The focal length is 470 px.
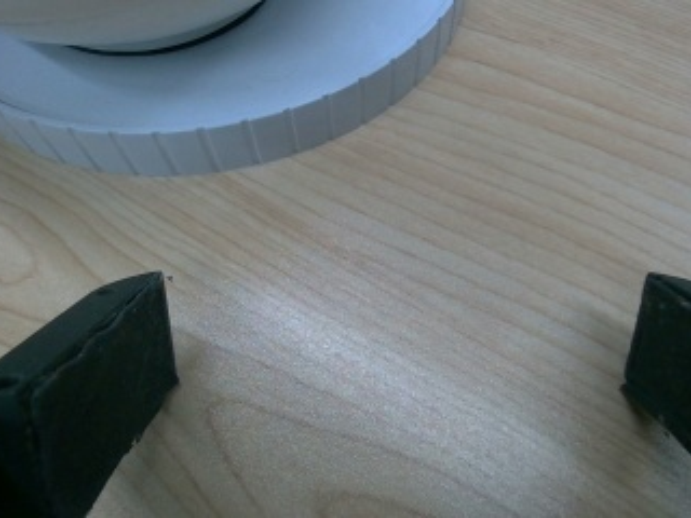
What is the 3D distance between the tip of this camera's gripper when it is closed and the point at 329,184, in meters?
0.03

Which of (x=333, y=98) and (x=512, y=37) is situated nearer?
(x=333, y=98)

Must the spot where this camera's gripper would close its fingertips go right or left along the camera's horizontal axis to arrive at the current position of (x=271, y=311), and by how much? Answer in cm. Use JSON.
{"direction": "left", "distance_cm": 2.8}

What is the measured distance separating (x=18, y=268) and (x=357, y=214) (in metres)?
0.08

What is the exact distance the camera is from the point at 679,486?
84mm

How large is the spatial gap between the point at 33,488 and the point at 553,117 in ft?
0.43

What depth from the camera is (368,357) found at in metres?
0.10

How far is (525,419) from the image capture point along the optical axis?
0.295 ft

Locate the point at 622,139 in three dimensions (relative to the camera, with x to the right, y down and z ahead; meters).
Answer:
(0.073, -0.031, 0.120)

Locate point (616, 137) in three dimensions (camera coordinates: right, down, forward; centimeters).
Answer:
(7.1, -3.2, 12.1)

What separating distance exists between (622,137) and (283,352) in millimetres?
102

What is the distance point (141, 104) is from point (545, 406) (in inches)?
4.43

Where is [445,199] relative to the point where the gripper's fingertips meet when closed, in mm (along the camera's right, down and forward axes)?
(13, -21, 1)

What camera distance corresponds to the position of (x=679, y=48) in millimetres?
135

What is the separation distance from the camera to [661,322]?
0.07 metres

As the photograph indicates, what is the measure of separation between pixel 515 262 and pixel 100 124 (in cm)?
10.1

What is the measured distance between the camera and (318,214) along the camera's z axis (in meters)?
0.11

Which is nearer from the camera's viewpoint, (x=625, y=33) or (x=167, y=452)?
(x=167, y=452)

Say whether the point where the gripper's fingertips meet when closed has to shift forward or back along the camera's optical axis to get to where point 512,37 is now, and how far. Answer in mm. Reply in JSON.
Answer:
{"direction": "forward", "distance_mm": 27}

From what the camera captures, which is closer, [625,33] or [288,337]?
[288,337]

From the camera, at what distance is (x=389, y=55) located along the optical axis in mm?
116

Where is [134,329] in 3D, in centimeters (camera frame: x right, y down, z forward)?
(-3.1, 1.0, 7.0)

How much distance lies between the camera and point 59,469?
0.182 feet

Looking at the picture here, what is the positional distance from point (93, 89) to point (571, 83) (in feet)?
0.41

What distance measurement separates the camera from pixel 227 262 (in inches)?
4.24

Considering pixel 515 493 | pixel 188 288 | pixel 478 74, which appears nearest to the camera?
pixel 515 493

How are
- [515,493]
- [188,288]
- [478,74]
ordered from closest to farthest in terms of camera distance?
[515,493]
[188,288]
[478,74]
